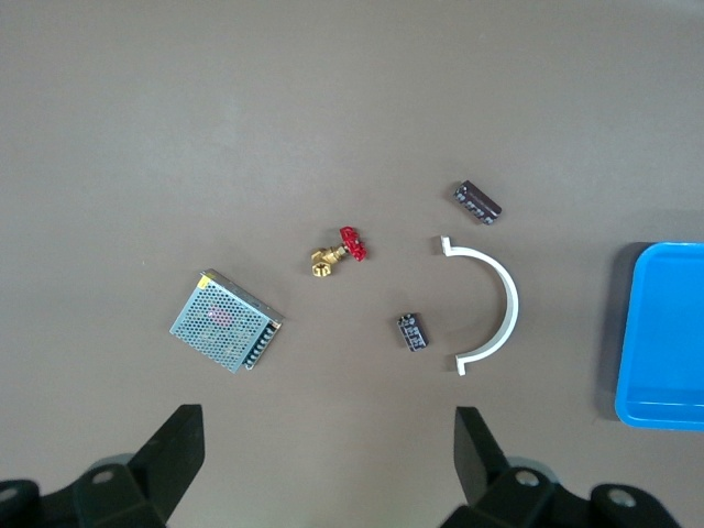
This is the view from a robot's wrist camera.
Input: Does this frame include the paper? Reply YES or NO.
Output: NO.
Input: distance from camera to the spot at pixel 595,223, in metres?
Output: 0.583
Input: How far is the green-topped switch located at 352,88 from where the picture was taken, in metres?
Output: Green-topped switch not found.
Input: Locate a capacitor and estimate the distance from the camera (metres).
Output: 479,202, 0.560 m
